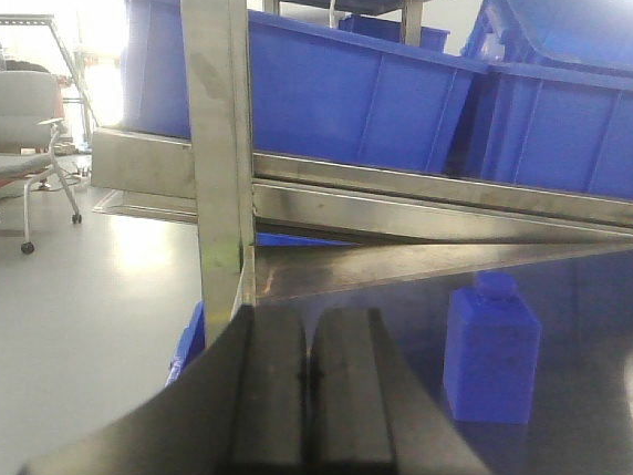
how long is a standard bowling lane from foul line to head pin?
It's 60 feet, or about 18.3 metres, from the foul line to the head pin.
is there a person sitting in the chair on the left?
No, the chair's empty.
Tell me the distance between the camera and the rack post at (x=219, y=142). Use inches. Leave out the unit.
23.0
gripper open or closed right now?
The gripper looks closed or very nearly closed.
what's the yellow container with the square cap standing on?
It's blue, not yellow; on a dark surface.
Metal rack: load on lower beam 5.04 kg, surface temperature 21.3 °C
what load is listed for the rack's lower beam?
The listed load on the lower beam is 5.04 kg.
